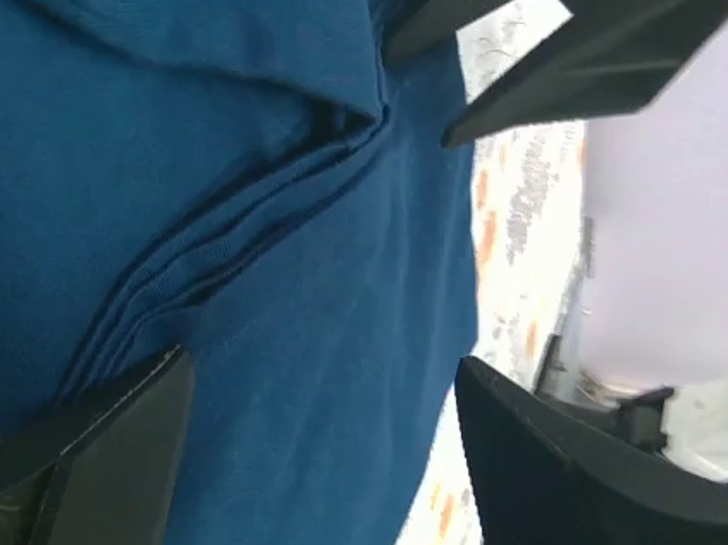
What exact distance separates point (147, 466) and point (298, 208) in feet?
0.258

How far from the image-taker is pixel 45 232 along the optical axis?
112 millimetres

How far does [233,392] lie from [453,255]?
153 mm

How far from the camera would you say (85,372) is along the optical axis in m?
0.123

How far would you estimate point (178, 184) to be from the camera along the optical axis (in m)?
0.139

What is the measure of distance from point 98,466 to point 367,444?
0.154m

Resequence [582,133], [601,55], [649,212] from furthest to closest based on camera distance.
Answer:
[649,212] > [582,133] > [601,55]

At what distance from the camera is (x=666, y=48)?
0.216 meters

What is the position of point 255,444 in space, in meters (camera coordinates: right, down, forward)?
(-0.029, 0.046, 0.177)

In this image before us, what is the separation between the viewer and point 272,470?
0.187 metres

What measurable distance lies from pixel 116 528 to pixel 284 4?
0.105m

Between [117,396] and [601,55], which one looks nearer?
[117,396]

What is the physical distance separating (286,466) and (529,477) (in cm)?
11.1

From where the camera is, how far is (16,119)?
10.4 centimetres

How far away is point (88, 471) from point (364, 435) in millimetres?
154

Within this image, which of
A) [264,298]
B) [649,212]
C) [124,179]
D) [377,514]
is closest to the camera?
[124,179]

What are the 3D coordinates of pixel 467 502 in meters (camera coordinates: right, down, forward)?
(0.065, 0.146, 0.429)

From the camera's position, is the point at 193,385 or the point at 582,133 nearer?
the point at 193,385

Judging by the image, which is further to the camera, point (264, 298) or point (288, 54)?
point (264, 298)

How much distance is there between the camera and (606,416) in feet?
2.032

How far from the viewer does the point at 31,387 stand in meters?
0.115

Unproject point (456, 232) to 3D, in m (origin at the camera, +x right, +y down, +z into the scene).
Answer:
(0.039, -0.017, 0.293)

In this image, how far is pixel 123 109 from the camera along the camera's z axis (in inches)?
4.84
